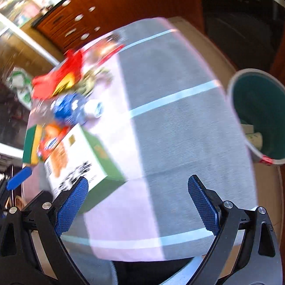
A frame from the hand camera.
The depth of the striped tablecloth at column 179, row 131 is 19cm.
Looking at the surface at column 240, row 186 and the surface at column 151, row 79, the one further back is the surface at column 151, row 79.
Between the surface at column 113, row 143 and the surface at column 139, row 186, the one lying at greater depth is the surface at column 113, row 143.
Between the surface at column 186, row 207 and the surface at column 119, row 185, the one more in the foreground is the surface at column 186, row 207.
A straight line from the surface at column 230, row 127 to the striped tablecloth at column 179, row 131 would be 8cm long.
The surface at column 230, row 127 appears at a camera distance of 16cm.
